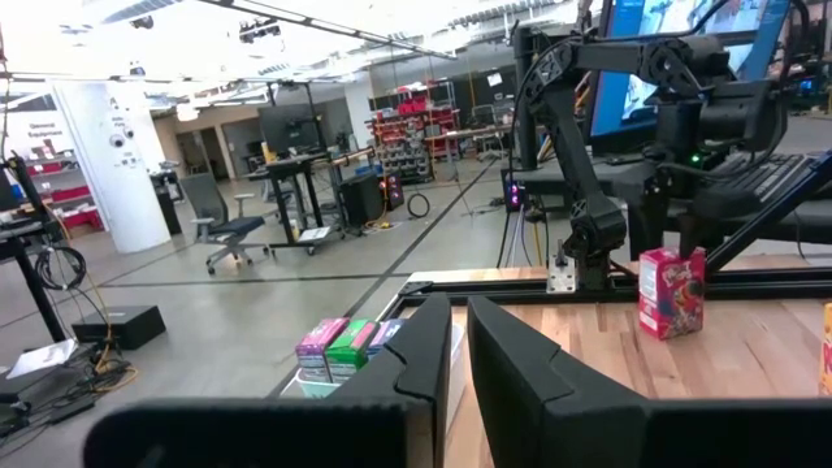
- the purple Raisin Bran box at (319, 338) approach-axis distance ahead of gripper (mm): 329
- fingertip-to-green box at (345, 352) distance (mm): 394
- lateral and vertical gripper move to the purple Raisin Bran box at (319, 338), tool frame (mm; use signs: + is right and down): (-130, 227)
